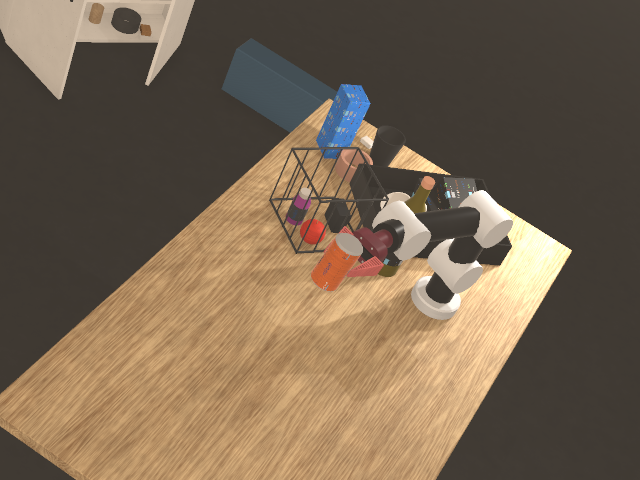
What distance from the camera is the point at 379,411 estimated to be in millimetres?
2799

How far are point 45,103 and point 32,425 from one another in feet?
7.842

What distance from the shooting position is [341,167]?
131.79 inches

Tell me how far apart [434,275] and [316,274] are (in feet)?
1.645

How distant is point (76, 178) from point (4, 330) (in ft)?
2.554

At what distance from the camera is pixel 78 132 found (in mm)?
4577

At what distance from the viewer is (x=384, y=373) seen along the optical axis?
2889mm

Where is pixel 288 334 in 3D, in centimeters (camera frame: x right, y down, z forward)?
(-7.3, 21.8, 287.2)

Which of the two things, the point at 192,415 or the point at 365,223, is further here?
the point at 365,223

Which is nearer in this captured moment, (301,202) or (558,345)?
(301,202)

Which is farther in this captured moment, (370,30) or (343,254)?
(370,30)

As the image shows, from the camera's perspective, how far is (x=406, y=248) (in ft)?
9.243

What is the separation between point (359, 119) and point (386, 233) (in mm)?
630

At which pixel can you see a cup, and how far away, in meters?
[386, 145], 3.380 meters

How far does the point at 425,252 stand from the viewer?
10.572ft

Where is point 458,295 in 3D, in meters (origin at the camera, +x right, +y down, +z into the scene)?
(0.348, 0.139, 3.124)

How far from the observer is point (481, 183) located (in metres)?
3.448

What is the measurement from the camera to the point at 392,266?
3109 millimetres
